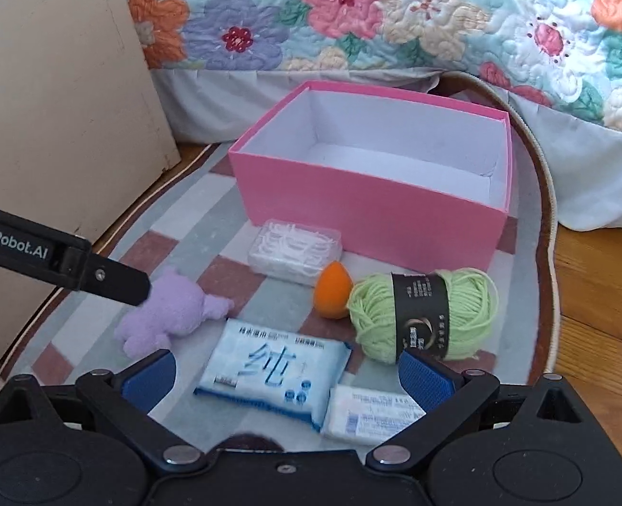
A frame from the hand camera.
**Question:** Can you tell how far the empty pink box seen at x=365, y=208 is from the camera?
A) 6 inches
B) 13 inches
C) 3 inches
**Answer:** B) 13 inches

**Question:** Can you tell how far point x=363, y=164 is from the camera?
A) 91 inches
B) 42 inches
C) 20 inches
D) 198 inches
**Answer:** C) 20 inches

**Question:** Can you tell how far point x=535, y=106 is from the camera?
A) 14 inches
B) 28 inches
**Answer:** A) 14 inches

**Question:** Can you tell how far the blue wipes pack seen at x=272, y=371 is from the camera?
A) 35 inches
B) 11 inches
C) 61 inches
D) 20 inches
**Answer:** B) 11 inches

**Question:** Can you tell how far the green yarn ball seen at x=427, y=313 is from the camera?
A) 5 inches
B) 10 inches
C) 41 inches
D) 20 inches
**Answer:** B) 10 inches

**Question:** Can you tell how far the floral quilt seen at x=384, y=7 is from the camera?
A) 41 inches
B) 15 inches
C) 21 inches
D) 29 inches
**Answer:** B) 15 inches

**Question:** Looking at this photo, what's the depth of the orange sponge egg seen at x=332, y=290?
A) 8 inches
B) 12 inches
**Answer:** B) 12 inches

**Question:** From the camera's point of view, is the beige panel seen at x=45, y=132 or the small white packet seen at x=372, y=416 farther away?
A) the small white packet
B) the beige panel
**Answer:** B) the beige panel

